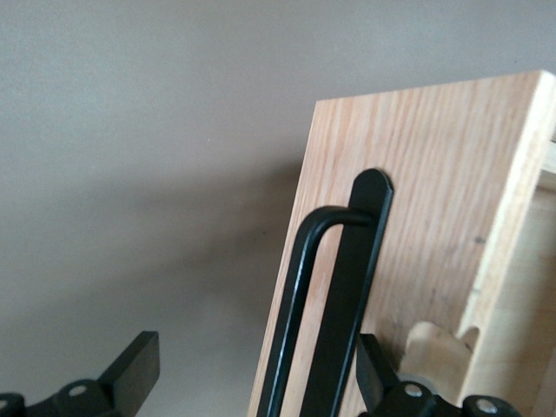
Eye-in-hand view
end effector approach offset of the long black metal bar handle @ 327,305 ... 14 mm
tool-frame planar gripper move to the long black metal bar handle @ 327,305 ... 37 mm to the right and 2 mm up
